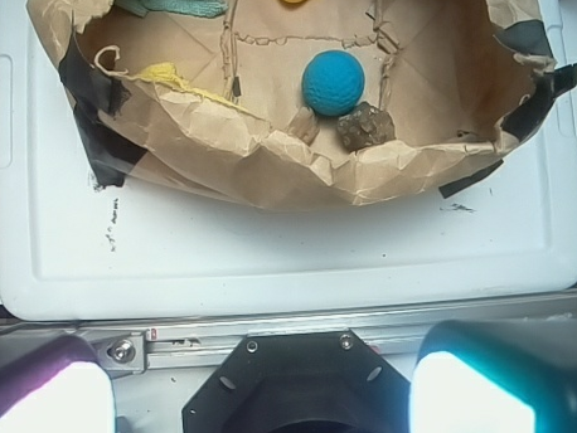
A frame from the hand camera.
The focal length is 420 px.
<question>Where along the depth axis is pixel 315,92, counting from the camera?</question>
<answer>10.5 inches.</answer>
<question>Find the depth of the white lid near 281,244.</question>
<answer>11.2 inches.</answer>
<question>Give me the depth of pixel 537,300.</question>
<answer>11.9 inches.</answer>
